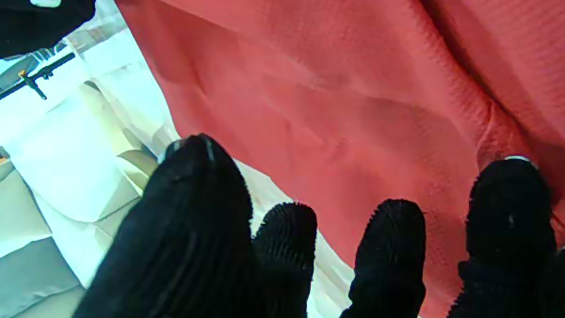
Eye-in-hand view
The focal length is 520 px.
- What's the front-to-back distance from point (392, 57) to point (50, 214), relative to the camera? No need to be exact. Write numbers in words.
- Seventy-two centimetres.
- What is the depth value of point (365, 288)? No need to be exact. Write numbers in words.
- Thirteen centimetres.
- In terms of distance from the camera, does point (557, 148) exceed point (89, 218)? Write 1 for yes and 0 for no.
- 0
